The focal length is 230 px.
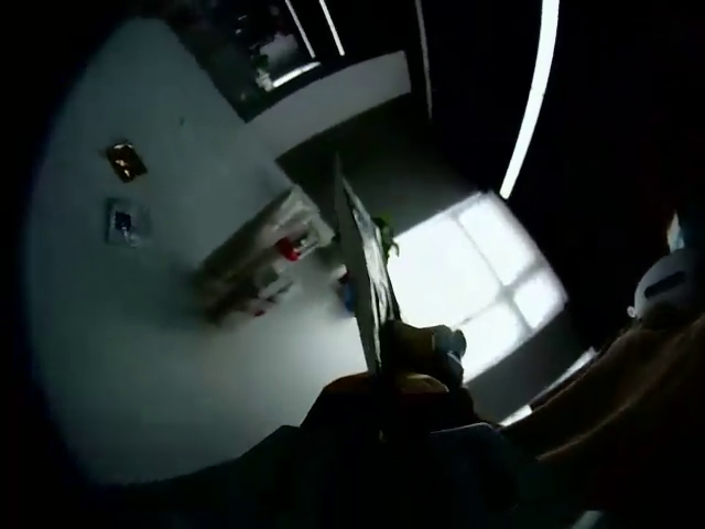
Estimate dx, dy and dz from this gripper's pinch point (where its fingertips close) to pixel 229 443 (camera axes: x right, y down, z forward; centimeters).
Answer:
(-14.2, 12.1, 2.5)

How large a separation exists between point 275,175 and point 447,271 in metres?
1.883

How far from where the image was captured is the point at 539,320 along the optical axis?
1.968m

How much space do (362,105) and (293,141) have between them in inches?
38.40

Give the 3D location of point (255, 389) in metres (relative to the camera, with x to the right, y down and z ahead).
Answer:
(-0.152, 0.150, 0.240)

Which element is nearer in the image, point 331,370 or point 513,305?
point 331,370

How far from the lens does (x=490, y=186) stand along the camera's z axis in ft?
8.166

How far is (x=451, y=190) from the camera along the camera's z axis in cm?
257.1

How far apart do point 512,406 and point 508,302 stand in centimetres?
109.3

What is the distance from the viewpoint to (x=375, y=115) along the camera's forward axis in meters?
2.881

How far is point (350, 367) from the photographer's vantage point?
613mm

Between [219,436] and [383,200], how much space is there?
8.963 feet

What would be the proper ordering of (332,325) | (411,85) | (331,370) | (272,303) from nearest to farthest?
(272,303), (331,370), (332,325), (411,85)

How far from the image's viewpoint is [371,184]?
2.756 meters

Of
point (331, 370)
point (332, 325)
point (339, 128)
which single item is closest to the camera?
point (331, 370)

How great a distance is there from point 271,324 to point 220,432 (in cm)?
23.2

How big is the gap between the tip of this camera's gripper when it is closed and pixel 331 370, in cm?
41.4

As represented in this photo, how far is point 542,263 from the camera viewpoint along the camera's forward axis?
212.1 centimetres

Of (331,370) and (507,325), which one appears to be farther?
(507,325)

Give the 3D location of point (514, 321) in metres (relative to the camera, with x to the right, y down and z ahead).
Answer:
(1.424, 0.511, 2.034)

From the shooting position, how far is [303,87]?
1863 mm

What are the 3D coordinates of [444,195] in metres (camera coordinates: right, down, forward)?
(0.816, -0.885, 2.564)

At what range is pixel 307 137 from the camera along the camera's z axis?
8.181 ft

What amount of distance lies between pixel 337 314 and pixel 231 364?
0.561m

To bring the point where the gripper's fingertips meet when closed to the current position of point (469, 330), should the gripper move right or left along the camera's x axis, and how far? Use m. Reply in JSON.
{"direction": "right", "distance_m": 0.933}

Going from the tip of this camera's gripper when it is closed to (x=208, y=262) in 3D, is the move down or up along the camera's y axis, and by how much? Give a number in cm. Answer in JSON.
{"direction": "up", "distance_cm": 6.0}

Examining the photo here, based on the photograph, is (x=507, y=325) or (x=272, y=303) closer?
(x=272, y=303)
